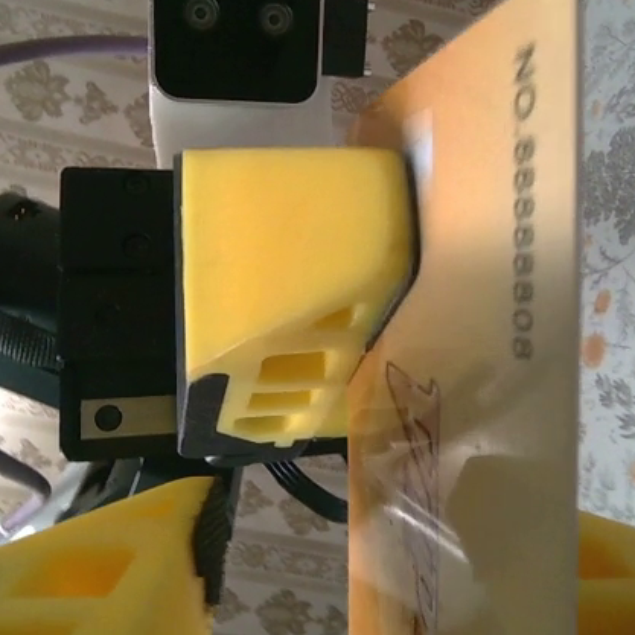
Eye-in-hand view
gripper-frame in-plane fingertip move to the gold credit card seen at x=494, y=291 = right by 14 mm, then up by 48 mm
